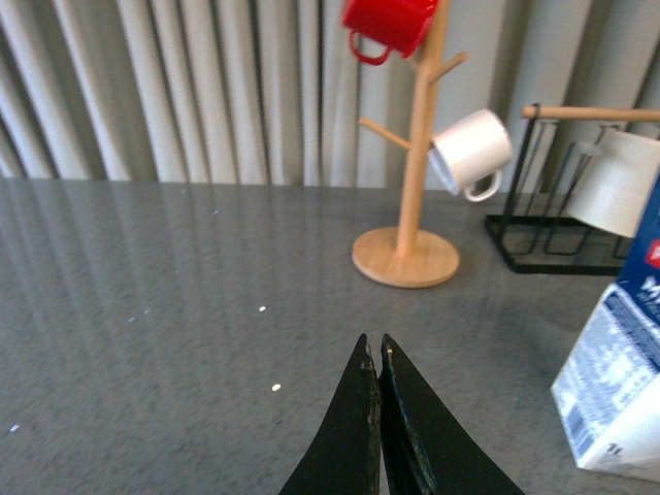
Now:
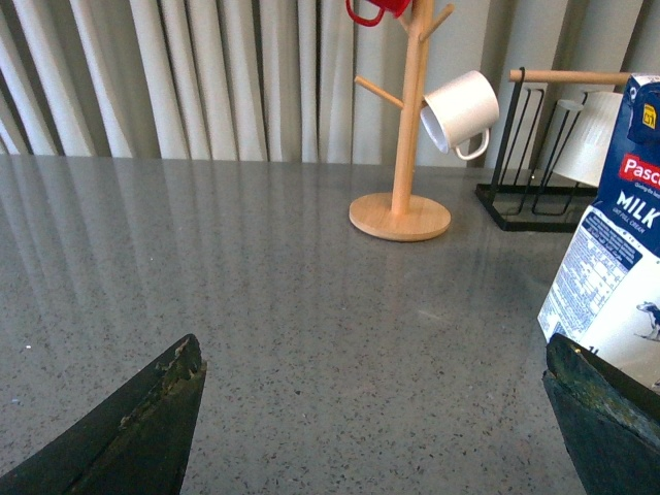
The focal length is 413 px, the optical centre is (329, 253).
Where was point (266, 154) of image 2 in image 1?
[267, 176]
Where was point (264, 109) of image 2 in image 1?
[264, 132]
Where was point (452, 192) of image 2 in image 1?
[459, 223]
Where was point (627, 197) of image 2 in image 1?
[655, 285]
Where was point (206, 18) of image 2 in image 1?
[204, 40]
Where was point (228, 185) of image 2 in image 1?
[227, 214]
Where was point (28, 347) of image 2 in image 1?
[14, 428]
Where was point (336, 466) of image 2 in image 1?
out of view
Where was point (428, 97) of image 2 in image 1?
[436, 139]
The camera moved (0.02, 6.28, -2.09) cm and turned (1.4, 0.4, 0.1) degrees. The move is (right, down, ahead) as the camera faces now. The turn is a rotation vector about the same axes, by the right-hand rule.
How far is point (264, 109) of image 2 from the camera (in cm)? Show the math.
Match in image 1: (264, 132)
Lens distortion: small
Without the rotation = (264, 132) rotated by (-1.4, -0.4, -0.1) degrees = (261, 143)
Shift in y = 143 - 109 = 34 px
Pixels from centre = 143 - 253 = -110 px
Depth = (focal length · move down - pixels from centre · move ahead) / shift = (413 · 6.28 - (-110) · (-2.09)) / 34 = (2593.64 - 229.9) / 34 = 2363.74 / 34 = 69.5 cm
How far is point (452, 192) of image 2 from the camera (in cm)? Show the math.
Match in image 1: (459, 223)
Lens distortion: small
Without the rotation = (459, 223) rotated by (-1.4, -0.4, -0.1) degrees = (456, 233)
Shift in y = 233 - 192 = 41 px
Pixels from centre = 233 - 253 = -20 px
Depth = (focal length · move down - pixels from centre · move ahead) / shift = (413 · 6.28 - (-20) · (-2.09)) / 41 = (2593.64 - 41.8) / 41 = 2551.84 / 41 = 62.2 cm
